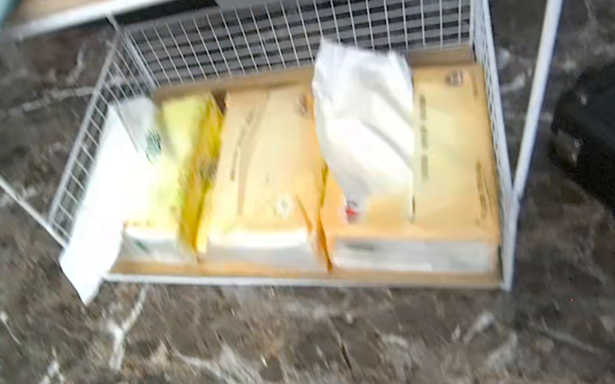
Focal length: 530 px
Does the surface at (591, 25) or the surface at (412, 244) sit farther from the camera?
surface at (591, 25)
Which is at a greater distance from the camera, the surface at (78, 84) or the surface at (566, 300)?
surface at (78, 84)
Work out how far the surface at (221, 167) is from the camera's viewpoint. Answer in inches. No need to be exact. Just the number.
14
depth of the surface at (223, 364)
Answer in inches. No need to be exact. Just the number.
15
